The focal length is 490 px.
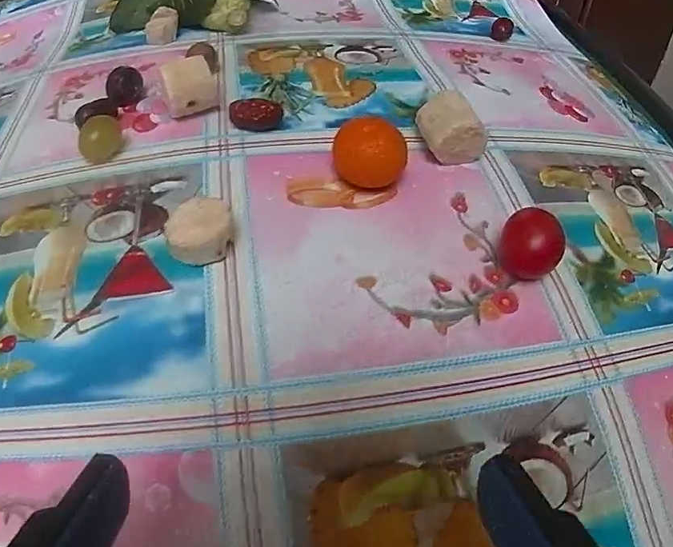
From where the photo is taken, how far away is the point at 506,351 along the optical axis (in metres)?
0.185

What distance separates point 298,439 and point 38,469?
0.094 meters

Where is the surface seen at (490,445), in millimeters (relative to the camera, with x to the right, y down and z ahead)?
(55, 59, 159)

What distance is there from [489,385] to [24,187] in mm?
249

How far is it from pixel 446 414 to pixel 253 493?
0.073 metres

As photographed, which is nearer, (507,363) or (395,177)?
(507,363)

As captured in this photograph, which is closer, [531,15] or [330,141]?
[330,141]

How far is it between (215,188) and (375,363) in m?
0.116

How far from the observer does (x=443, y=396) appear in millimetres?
171

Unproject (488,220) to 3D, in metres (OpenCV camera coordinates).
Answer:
(0.074, -0.027, 0.231)

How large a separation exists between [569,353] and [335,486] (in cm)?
11.1

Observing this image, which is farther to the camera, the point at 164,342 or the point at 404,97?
the point at 404,97

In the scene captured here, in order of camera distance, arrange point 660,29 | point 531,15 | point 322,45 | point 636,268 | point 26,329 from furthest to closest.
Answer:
point 660,29
point 531,15
point 322,45
point 636,268
point 26,329

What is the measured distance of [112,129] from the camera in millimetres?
234

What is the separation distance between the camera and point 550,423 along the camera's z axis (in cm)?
16.6

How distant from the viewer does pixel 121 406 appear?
0.517 feet

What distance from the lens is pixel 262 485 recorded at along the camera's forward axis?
5.73 inches

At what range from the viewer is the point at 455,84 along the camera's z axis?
31.5cm

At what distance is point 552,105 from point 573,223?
12.6 centimetres

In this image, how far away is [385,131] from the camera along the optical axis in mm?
220

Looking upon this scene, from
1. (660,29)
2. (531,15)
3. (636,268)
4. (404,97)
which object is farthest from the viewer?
(660,29)

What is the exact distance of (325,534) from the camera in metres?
0.137

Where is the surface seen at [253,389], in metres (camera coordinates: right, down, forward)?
(-0.029, 0.040, 0.167)
